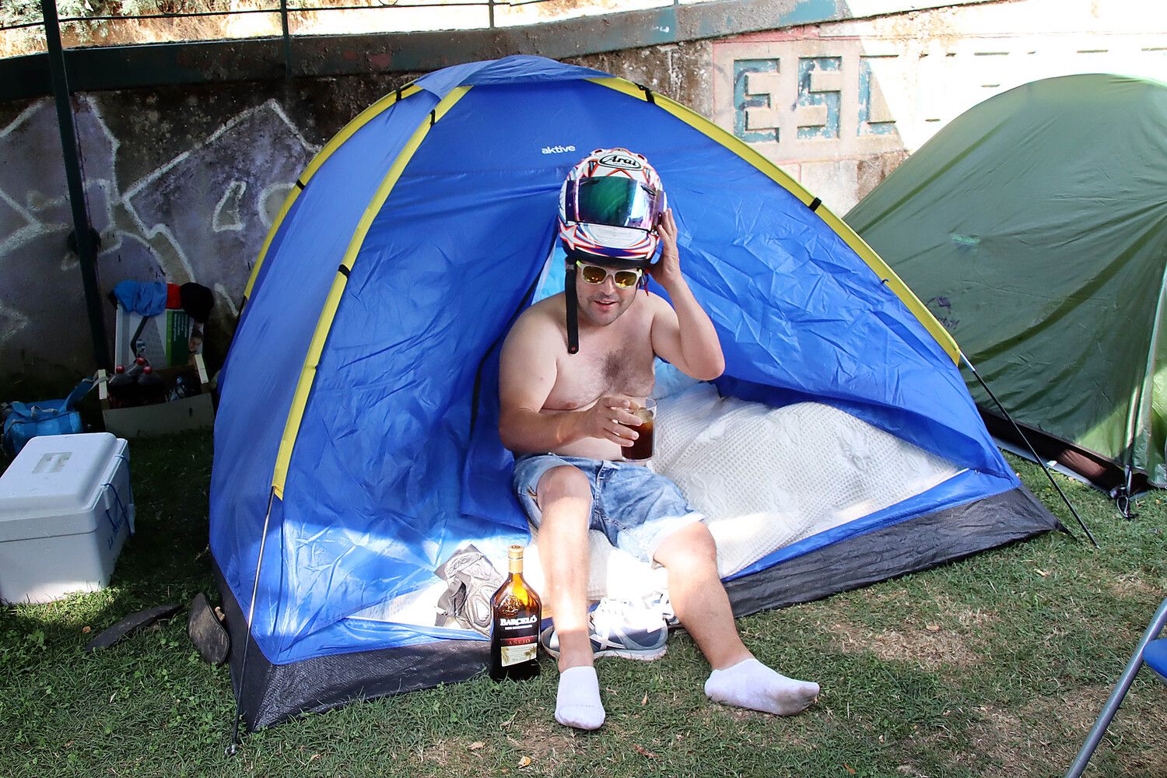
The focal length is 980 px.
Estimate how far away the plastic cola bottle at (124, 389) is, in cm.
388.7
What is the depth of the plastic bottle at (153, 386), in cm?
392.0
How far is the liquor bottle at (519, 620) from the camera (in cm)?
222.5
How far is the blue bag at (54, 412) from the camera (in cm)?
367.0
